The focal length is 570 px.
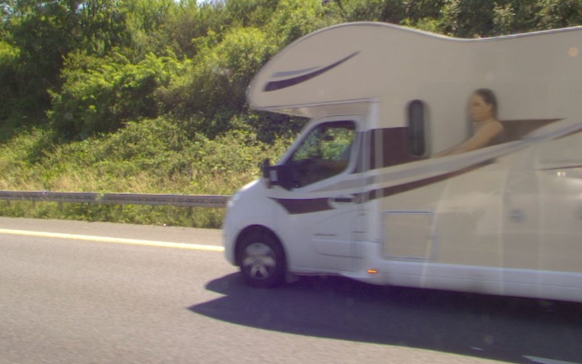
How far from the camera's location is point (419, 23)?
6.00 metres

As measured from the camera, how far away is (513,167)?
220 inches

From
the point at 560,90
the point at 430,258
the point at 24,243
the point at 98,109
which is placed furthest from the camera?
the point at 98,109

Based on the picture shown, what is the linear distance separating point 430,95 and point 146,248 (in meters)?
6.67

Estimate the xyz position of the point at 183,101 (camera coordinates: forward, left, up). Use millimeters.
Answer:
(23315, 4471, 3176)

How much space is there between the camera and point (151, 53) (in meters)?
26.0

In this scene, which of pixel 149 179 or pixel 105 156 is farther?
pixel 105 156

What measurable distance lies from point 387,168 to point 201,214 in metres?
9.68

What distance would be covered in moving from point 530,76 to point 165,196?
1195 cm

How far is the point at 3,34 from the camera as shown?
1361 inches

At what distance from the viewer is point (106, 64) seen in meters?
27.7

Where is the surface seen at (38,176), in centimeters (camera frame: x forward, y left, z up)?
(2211, 991, 23)

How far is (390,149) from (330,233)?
1182mm

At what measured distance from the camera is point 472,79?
5.78 m

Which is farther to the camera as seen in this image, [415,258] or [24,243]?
[24,243]

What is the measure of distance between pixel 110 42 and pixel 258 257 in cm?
2543

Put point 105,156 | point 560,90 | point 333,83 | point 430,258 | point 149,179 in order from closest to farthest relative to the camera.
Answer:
point 560,90 → point 430,258 → point 333,83 → point 149,179 → point 105,156

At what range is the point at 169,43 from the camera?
29.1m

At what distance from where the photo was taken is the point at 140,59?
28449mm

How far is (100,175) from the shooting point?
2096 centimetres

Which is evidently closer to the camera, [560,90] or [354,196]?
[560,90]

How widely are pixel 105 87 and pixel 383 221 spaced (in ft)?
69.0

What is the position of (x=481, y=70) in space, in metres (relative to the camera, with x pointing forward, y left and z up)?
(5.76, -1.90, 1.07)
